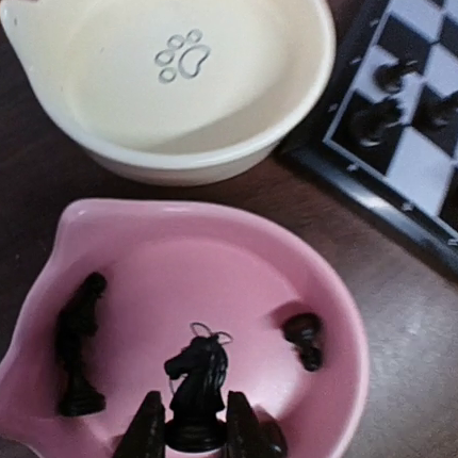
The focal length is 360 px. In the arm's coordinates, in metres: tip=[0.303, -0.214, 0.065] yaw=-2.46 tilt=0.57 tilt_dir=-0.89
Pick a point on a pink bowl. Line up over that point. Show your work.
Pink bowl: pixel (180, 264)
Going straight down, the gripper lands at: (196, 408)
Offset right in the picture ~ -0.006 m
Offset up in the picture ~ 0.043 m
Picture right, in the arm's axes = (cos(yaw), sin(yaw)) = (cos(-2.46), sin(-2.46)) = (-0.777, -0.630)
Picture up, in the arm's axes = (-sin(yaw), cos(yaw)) = (0.630, -0.777)
Move = offset right * picture right + offset up * picture up = -0.006 * (-0.777, -0.630) + 0.043 * (0.630, -0.777) = (0.032, -0.030) m
New position = tip + move = (0.303, -0.214) + (0.032, -0.030) = (0.335, -0.244) m
Length of the move = sqrt(0.032**2 + (-0.030)**2) = 0.044 m
Already lined up (within 0.02 m)? 0.044 >= 0.02, so no
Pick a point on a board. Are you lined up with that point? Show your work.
Board: pixel (439, 15)
Going straight down, the gripper lands at: (196, 408)
Offset right in the picture ~ 0.144 m
Offset up in the picture ~ 0.183 m
Picture right, in the arm's axes = (cos(yaw), sin(yaw)) = (cos(-2.46), sin(-2.46)) = (-0.777, -0.630)
Picture up, in the arm's axes = (-sin(yaw), cos(yaw)) = (0.630, -0.777)
Move = offset right * picture right + offset up * picture up = 0.144 * (-0.777, -0.630) + 0.183 * (0.630, -0.777) = (0.003, -0.233) m
New position = tip + move = (0.303, -0.214) + (0.003, -0.233) = (0.306, -0.447) m
Length of the move = sqrt(0.003**2 + (-0.233)**2) = 0.233 m
Lined up (within 0.02 m)? 0.233 >= 0.02, so no
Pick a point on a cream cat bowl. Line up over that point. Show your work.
Cream cat bowl: pixel (176, 65)
Going straight down, the gripper lands at: (196, 408)
Offset right in the picture ~ -0.009 m
Offset up in the picture ~ 0.132 m
Picture right, in the arm's axes = (cos(yaw), sin(yaw)) = (cos(-2.46), sin(-2.46)) = (-0.777, -0.630)
Picture up, in the arm's axes = (-sin(yaw), cos(yaw)) = (0.630, -0.777)
Move = offset right * picture right + offset up * picture up = -0.009 * (-0.777, -0.630) + 0.132 * (0.630, -0.777) = (0.090, -0.097) m
New position = tip + move = (0.303, -0.214) + (0.090, -0.097) = (0.393, -0.311) m
Length of the move = sqrt(0.090**2 + (-0.097)**2) = 0.132 m
Already lined up (within 0.02 m)? 0.132 >= 0.02, so no
